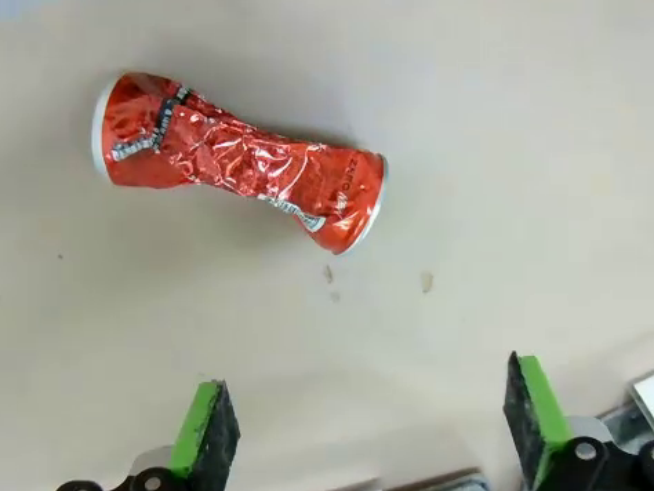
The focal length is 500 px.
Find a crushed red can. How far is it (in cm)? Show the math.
Position in the image: (160, 137)
Endpoints: (95, 116), (380, 206)
Size in the image = sqrt((380 - 95)^2 + (206 - 116)^2) = 299 px
Actual size ≈ 12.5 cm
Distance = focal length * actual size / size in the image = 500 * 12.5 / 299 = 20.9 cm
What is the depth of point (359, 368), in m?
0.295
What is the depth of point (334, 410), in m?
0.304
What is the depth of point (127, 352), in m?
0.277
